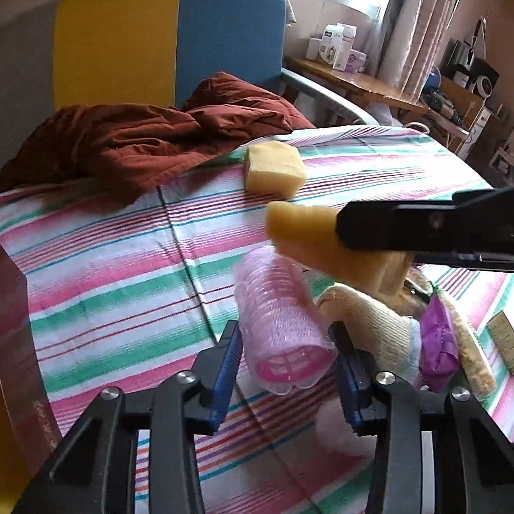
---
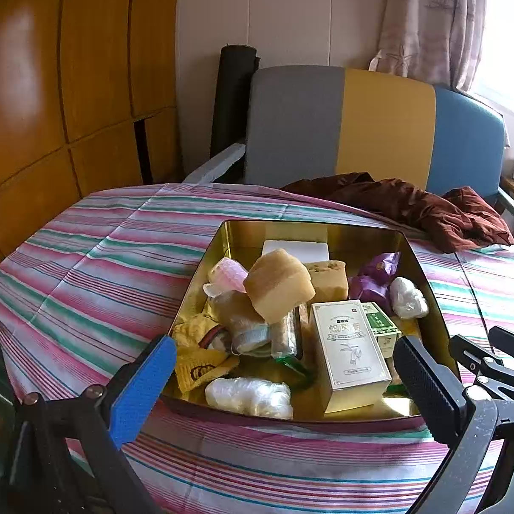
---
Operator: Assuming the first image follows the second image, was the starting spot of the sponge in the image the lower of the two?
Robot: yes
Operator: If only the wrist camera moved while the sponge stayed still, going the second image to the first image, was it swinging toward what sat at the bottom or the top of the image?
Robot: the bottom
